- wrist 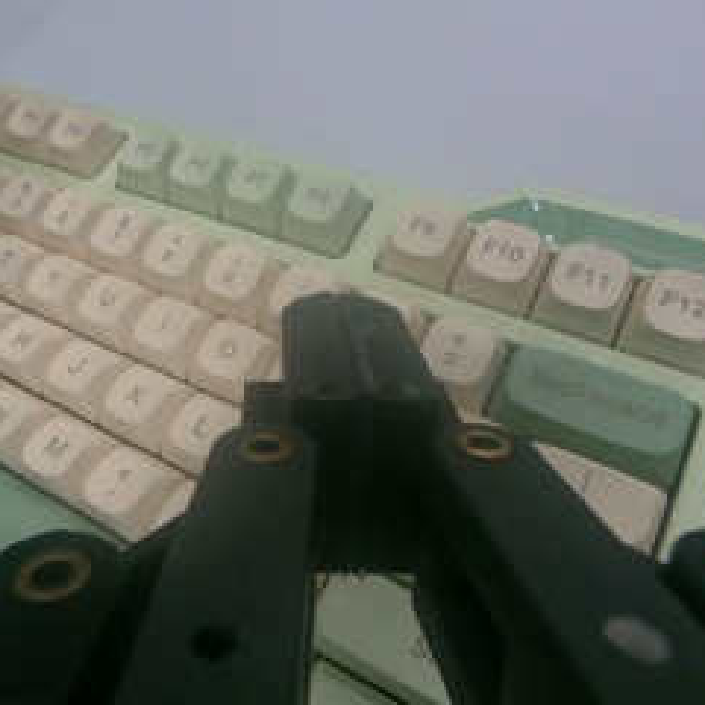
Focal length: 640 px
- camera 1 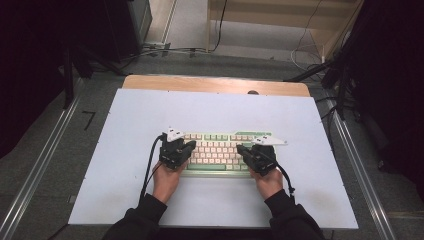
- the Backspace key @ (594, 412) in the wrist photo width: 1.8 cm
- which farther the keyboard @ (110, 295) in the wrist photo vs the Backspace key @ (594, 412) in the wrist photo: The keyboard
